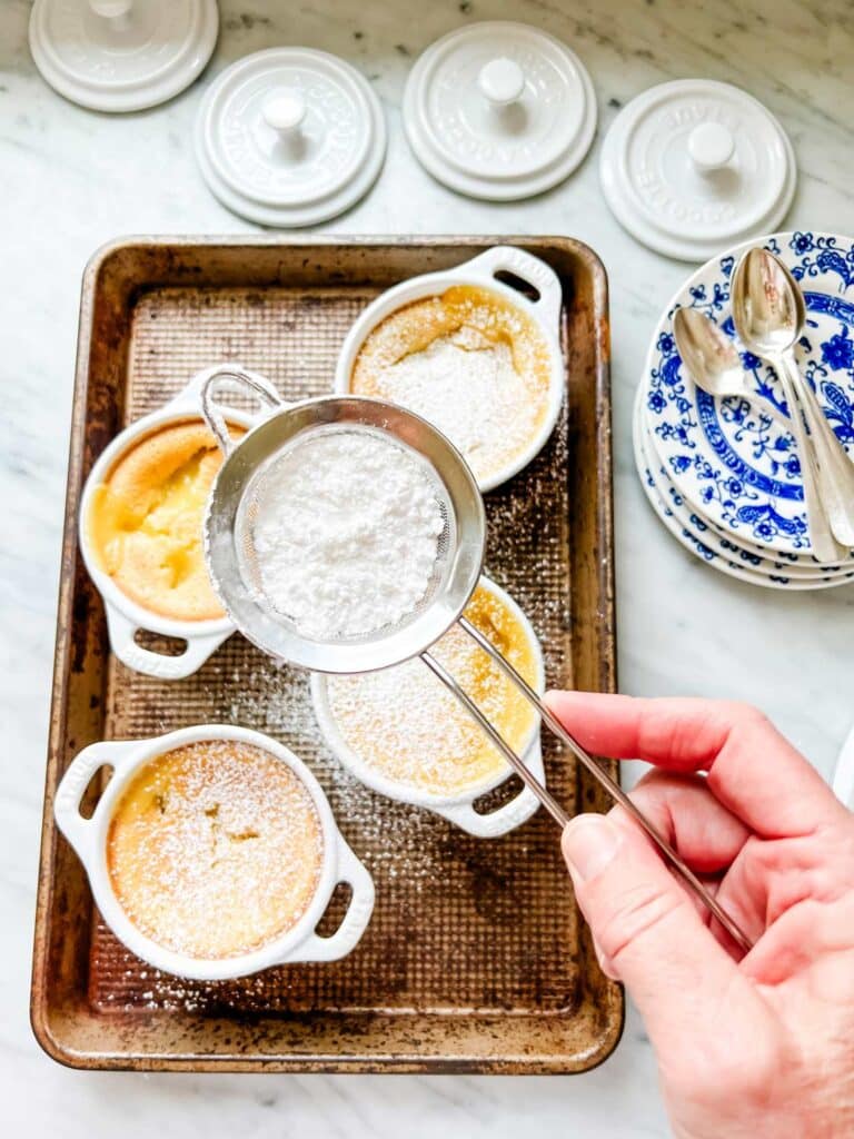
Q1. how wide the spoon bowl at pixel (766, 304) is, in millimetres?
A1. 29 millimetres

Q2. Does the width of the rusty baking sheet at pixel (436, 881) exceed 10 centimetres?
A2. yes

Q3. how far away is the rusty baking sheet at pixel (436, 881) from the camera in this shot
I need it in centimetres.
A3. 67.7 centimetres

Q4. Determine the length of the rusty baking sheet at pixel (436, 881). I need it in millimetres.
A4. 335 millimetres

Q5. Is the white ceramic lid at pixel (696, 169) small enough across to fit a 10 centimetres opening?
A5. yes

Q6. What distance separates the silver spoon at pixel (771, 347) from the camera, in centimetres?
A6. 69.3 centimetres

